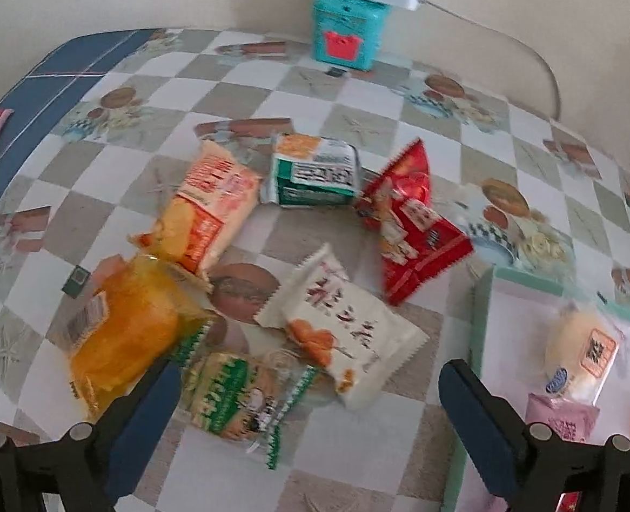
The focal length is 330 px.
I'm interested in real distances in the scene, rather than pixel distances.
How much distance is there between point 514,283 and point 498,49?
318 millimetres

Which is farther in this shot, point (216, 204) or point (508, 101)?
point (508, 101)

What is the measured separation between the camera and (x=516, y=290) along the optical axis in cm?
21.3

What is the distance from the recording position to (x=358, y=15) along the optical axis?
283 millimetres

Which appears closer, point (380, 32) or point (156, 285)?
point (156, 285)

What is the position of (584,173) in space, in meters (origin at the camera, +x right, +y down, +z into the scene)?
(0.343, -0.109, 0.309)

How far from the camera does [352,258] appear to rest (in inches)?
9.07

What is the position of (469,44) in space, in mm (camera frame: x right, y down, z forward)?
(197, -273, 327)

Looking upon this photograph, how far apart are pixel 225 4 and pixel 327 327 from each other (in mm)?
466

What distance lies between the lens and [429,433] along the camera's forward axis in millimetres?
177

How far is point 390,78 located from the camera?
0.349m

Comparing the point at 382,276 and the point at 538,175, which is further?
the point at 538,175

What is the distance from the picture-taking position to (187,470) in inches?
6.13

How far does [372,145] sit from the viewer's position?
286 mm

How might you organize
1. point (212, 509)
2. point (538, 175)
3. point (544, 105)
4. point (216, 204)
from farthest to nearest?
point (544, 105) > point (538, 175) > point (216, 204) > point (212, 509)

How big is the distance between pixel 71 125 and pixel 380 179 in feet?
1.154

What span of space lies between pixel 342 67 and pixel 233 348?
1.104 feet

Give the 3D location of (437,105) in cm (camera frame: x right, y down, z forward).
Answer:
(13.9, -17.1, 33.1)

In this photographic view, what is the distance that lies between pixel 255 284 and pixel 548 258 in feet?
0.819

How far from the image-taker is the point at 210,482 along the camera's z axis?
6.06 inches

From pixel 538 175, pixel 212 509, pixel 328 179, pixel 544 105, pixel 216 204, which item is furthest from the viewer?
pixel 544 105

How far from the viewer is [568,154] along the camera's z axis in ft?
1.053

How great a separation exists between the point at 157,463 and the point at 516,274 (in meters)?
0.265
